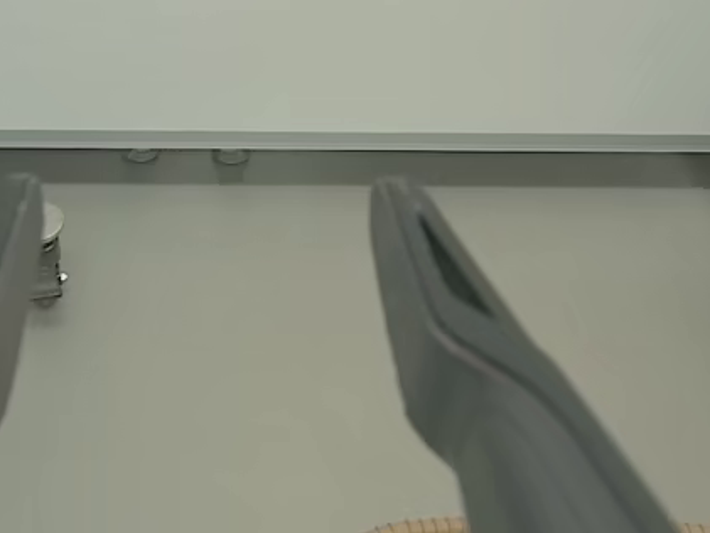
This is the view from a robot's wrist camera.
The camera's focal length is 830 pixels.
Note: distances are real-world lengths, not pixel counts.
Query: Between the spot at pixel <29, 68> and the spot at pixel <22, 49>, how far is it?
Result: ~18 mm.
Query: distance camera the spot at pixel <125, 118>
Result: ~698 mm.
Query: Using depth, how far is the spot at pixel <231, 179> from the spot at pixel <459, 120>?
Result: ~221 mm.
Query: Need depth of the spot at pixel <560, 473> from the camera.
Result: ~76 mm.
